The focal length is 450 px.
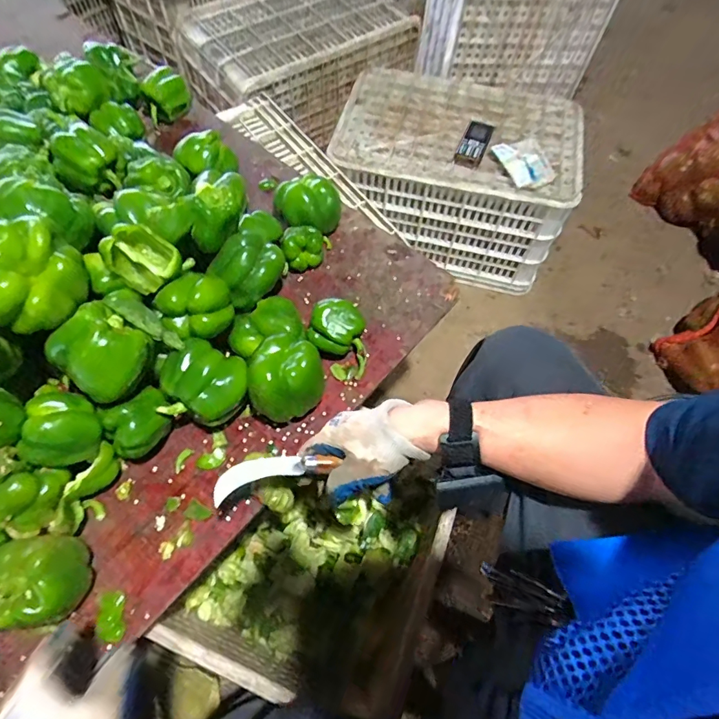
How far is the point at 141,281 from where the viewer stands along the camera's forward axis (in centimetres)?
52.3

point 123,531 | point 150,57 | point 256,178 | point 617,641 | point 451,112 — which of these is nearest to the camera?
point 617,641

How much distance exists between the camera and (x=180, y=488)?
52.2 cm

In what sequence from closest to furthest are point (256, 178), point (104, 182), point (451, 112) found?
1. point (104, 182)
2. point (256, 178)
3. point (451, 112)

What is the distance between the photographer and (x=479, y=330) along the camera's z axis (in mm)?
1048

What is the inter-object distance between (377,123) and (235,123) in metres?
0.29

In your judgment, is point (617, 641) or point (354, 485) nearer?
point (617, 641)

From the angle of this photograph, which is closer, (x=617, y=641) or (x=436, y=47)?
(x=617, y=641)

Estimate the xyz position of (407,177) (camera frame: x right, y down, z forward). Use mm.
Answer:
(93, -355, 872)

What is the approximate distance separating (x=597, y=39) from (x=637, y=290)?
561mm

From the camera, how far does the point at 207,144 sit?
680mm

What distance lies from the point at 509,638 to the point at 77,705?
0.34m

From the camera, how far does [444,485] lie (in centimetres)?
43.3

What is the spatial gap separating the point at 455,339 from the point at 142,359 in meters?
0.72

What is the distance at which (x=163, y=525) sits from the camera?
50.1 cm

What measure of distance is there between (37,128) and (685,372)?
48.57 inches

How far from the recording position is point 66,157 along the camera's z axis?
58.9cm

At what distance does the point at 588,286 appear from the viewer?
3.619 feet

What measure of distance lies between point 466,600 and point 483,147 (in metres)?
0.85

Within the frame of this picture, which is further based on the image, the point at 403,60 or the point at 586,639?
the point at 403,60

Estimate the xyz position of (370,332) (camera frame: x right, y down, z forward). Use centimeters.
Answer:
(1.5, -3.7, 61.8)

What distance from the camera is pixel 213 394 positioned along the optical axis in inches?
19.47

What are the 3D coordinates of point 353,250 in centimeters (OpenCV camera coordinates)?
(-0.9, -16.5, 67.9)
